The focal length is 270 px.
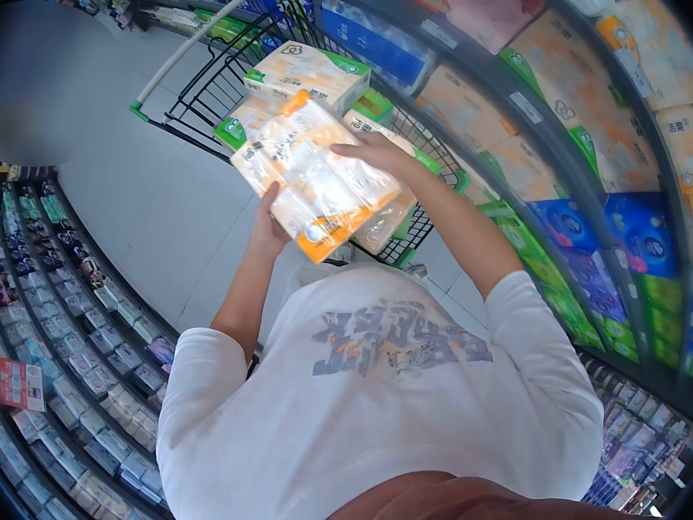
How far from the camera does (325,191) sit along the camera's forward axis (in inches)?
17.33

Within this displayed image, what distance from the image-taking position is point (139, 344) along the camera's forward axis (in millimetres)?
1126

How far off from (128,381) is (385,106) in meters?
1.579

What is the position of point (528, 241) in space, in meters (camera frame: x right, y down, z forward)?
(0.899, -0.092, 1.094)

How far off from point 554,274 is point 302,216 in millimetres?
1360

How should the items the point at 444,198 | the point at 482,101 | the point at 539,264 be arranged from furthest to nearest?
1. the point at 539,264
2. the point at 482,101
3. the point at 444,198

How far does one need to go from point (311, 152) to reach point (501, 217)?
1.050 m

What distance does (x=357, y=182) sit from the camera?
43.2cm

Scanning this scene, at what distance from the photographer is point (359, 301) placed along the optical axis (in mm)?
347

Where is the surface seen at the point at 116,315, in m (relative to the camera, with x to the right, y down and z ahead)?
(-1.371, 0.327, 1.117)

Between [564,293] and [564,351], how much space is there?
1.402m

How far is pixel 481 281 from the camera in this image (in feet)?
1.075

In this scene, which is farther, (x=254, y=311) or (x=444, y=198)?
(x=254, y=311)

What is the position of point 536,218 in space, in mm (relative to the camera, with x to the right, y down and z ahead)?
(779, -174, 885)

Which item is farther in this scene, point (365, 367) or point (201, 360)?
point (201, 360)

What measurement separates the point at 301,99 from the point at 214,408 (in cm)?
49.8

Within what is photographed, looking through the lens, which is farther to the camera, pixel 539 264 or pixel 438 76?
pixel 539 264

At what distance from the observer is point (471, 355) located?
226 mm

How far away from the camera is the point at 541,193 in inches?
28.76

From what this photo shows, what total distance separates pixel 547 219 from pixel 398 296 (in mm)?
897

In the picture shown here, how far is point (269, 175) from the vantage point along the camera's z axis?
0.452 meters

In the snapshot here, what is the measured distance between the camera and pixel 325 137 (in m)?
0.432

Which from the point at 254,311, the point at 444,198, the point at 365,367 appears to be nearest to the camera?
the point at 365,367
